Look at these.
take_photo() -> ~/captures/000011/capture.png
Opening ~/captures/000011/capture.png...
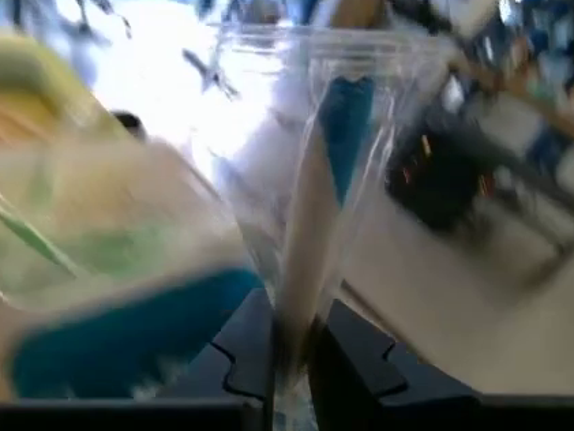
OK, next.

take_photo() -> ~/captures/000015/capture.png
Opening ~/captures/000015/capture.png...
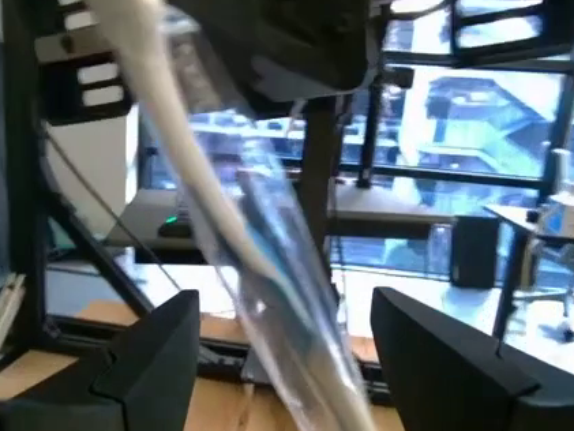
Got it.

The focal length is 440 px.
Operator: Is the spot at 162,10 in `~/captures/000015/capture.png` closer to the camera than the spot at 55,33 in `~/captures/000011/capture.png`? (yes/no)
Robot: Yes.
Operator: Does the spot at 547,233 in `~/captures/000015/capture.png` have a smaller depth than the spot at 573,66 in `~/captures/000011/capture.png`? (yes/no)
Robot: Yes.
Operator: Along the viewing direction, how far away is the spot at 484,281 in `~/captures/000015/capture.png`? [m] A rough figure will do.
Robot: 3.4 m.
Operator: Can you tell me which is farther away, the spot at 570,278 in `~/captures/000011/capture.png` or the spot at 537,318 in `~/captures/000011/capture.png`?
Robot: The spot at 570,278 in `~/captures/000011/capture.png`.
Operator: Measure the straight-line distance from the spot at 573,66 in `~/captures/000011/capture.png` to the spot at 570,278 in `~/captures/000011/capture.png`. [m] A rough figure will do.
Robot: 1.3 m.
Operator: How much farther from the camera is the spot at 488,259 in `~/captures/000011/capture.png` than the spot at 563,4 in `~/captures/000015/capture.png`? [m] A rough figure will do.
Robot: 2.7 m.
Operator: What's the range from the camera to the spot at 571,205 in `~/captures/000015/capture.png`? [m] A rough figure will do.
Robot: 2.0 m.
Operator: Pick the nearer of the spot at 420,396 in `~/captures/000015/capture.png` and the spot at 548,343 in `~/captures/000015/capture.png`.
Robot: The spot at 420,396 in `~/captures/000015/capture.png`.
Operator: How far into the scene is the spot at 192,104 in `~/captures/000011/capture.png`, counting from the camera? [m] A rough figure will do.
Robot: 2.7 m.
